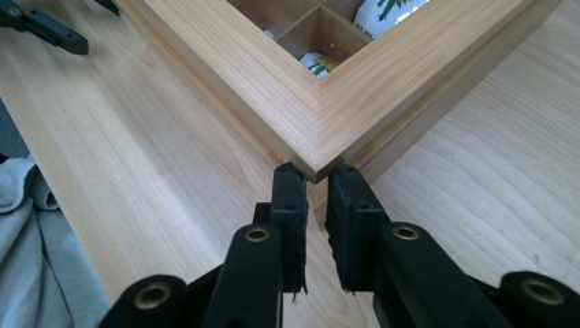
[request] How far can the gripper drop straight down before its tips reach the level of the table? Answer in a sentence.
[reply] I'd estimate 3.6 in.
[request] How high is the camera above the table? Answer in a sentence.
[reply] It's 7.9 in up.
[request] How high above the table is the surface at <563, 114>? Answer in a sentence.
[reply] It's 0.0 in up.
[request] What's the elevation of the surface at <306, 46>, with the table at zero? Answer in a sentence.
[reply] Its height is 2.1 in.
